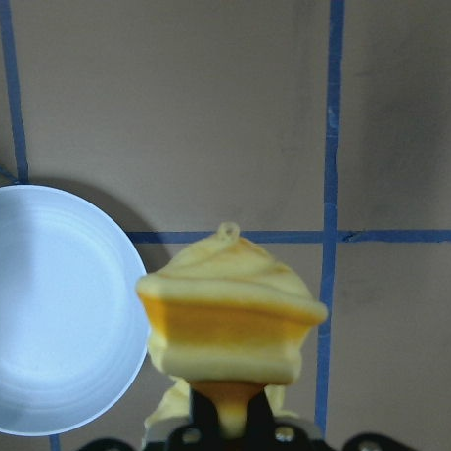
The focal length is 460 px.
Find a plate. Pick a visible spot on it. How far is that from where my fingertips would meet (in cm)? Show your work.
Where the fingertips would meet: at (224, 398), depth ≈ 16.0 cm
Plate: at (24, 276), depth ≈ 39.5 cm
Ahead = object depth − fingertip depth = 39.5 − 16.0 = 23.5 cm
Right of the fingertips ≈ -15.6 cm
Down from the fingertips ≈ -2.2 cm
Total distance = √(ahead² + right² + down²) = √(23.5² + (-15.6)² + (-2.2)²) = 28.3 cm
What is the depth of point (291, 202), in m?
0.354
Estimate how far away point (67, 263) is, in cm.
38.7
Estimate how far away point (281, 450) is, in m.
0.108
